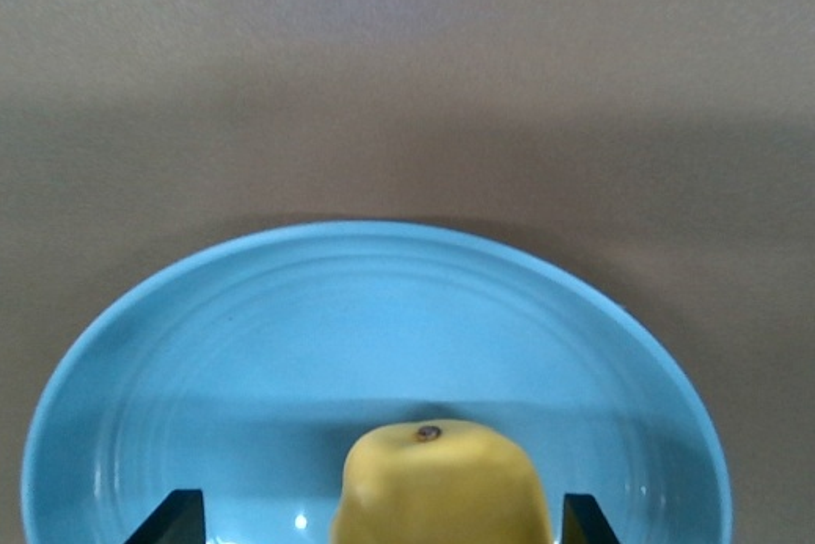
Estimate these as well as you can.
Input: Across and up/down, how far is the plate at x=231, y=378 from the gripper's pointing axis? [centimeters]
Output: It's 4.6cm to the left and 3.2cm up.
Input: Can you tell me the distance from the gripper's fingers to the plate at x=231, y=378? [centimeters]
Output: Around 5.8cm to the plate at x=231, y=378.
